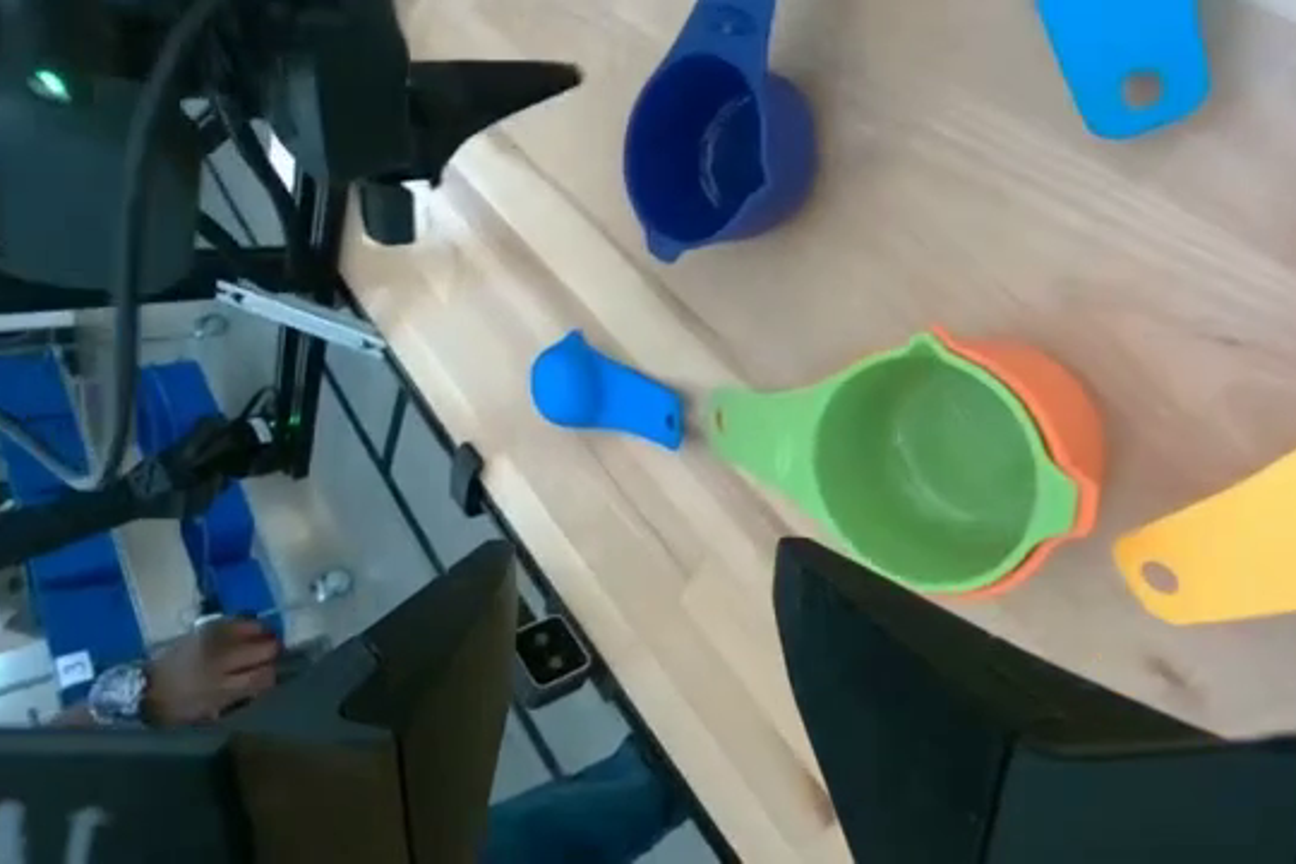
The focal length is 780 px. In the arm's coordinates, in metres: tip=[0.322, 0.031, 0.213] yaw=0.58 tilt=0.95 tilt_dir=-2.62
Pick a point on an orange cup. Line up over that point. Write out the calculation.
Orange cup: at (1066, 433)
Spot straight below the gripper: (1193, 371)
Offset right in the picture: about -0.015 m
Offset up in the picture: about -0.015 m
Picture right, in the arm's axes = (cos(yaw), sin(yaw)) = (cos(0.58), sin(0.58)) = (0.836, 0.548)
Picture up, in the arm's axes = (-sin(yaw), cos(yaw)) = (-0.548, 0.836)
Move = offset right * picture right + offset up * picture up = -0.015 * (0.836, 0.548) + (-0.015) * (-0.548, 0.836) = (-0.004, -0.021) m
New position = tip + move = (0.322, 0.031) + (-0.004, -0.021) = (0.318, 0.010) m
Length of the move = sqrt((-0.004)^2 + (-0.021)^2) = 0.021 m
Already lined up (within 0.02 m)? 0.021 >= 0.02, so no
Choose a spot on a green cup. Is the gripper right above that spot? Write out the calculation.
Green cup: at (920, 469)
Spot straight below the gripper: (1193, 371)
Offset right in the picture: about -0.071 m
Offset up in the picture: about -0.049 m
Picture right, in the arm's axes = (cos(yaw), sin(yaw)) = (cos(0.58), sin(0.58)) = (0.836, 0.548)
Picture up, in the arm's axes = (-sin(yaw), cos(yaw)) = (-0.548, 0.836)
Move = offset right * picture right + offset up * picture up = -0.071 * (0.836, 0.548) + (-0.049) * (-0.548, 0.836) = (-0.033, -0.080) m
New position = tip + move = (0.322, 0.031) + (-0.033, -0.080) = (0.289, -0.049) m
Length of the move = sqrt((-0.033)^2 + (-0.080)^2) = 0.087 m
Lined up (within 0.02 m)? 0.087 >= 0.02, so no
